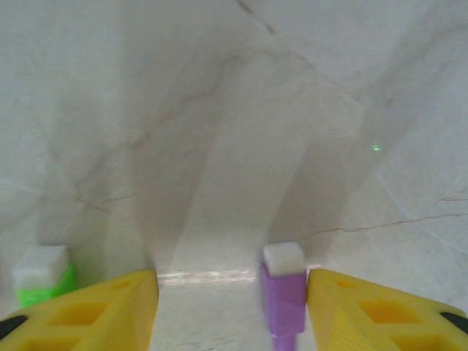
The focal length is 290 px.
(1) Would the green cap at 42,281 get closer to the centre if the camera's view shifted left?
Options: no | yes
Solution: yes
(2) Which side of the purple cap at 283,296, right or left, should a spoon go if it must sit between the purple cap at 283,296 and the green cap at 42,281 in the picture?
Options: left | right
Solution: left
